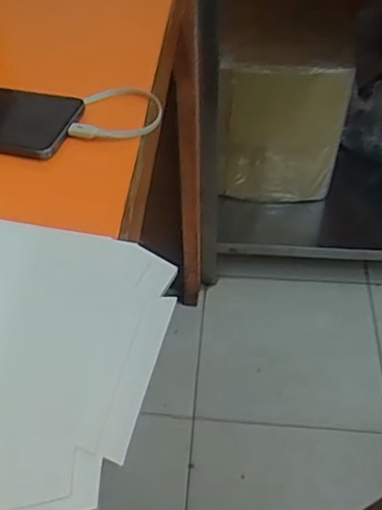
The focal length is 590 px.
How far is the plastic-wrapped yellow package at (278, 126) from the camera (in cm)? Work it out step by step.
Edge pixels: (286, 67), (287, 202)
Physical size: about 28.5 cm
Size in the image = sqrt((287 - 286)^2 + (202 - 67)^2) = 135 px
Distance from the camera = focal length * physical size / size in the image = 590 * 28.5 / 135 = 124.6 cm
